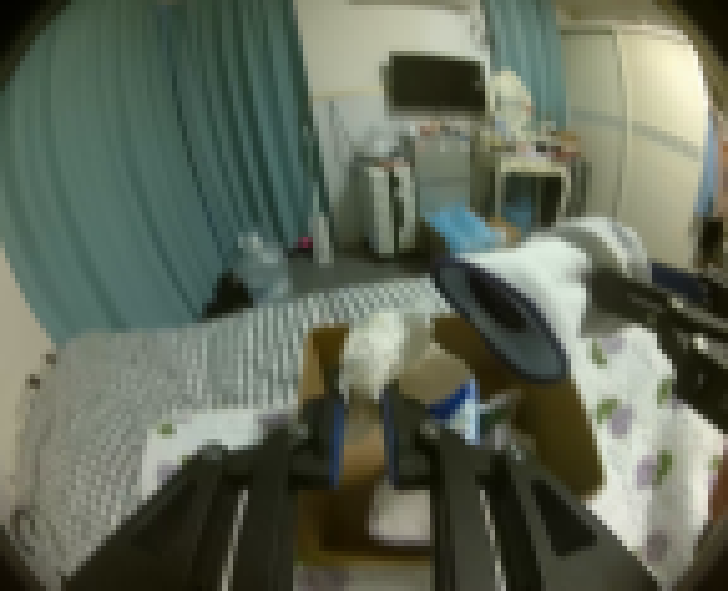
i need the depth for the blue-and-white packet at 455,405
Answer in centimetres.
23.4
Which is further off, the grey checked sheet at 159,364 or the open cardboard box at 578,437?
grey checked sheet
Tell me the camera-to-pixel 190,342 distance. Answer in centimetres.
40.5
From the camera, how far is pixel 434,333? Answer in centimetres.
24.1
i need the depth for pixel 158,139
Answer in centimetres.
107.2
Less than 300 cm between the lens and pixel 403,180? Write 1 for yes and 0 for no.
1
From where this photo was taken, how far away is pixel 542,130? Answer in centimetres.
159.1
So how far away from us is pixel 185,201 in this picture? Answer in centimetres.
143.1
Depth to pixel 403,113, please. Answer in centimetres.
158.2
